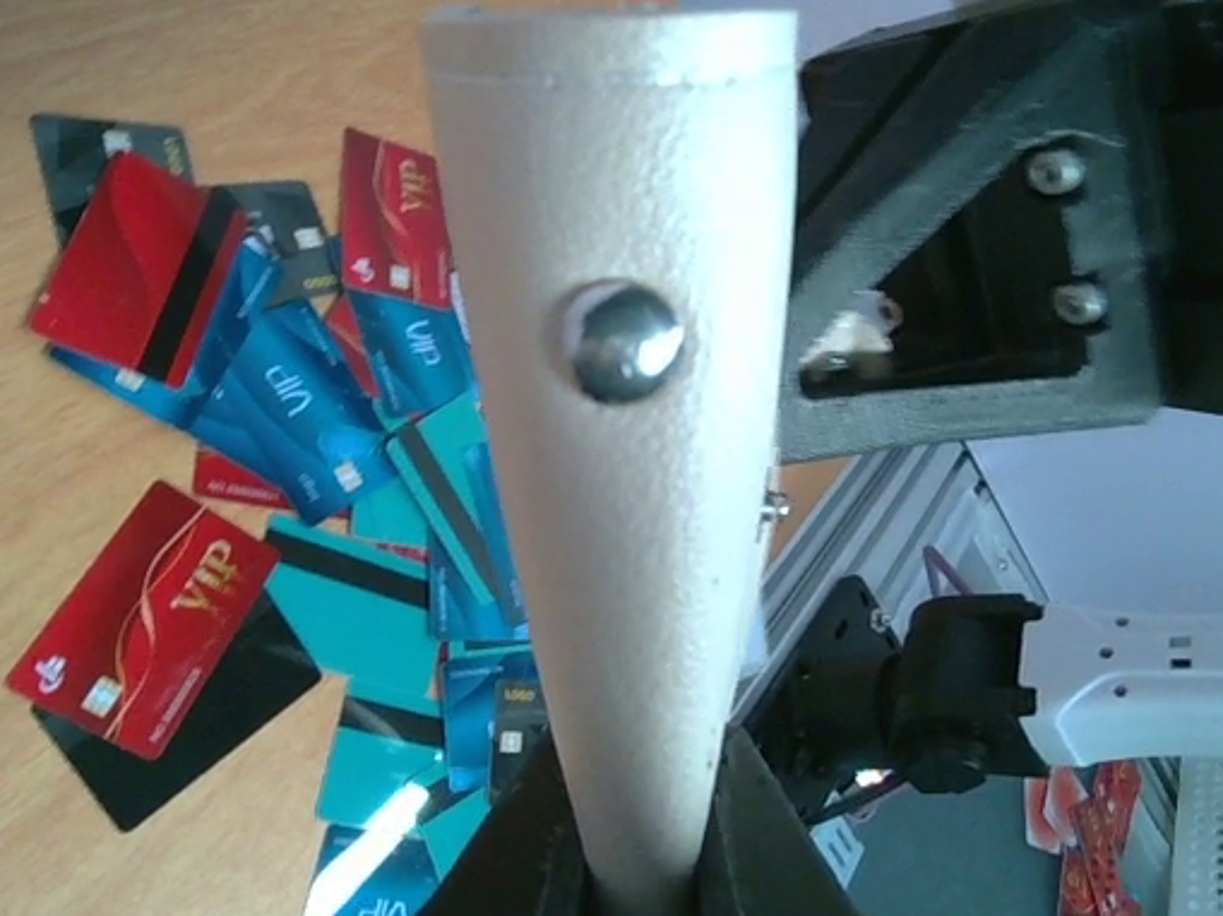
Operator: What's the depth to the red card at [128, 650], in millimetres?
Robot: 324 mm
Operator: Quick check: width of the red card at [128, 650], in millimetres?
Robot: 54 mm
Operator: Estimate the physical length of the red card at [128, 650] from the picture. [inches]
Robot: 3 in
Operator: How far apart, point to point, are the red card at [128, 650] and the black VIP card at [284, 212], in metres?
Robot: 0.19 m
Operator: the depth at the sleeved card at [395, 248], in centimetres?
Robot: 44 cm
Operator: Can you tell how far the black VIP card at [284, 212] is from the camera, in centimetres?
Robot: 41 cm
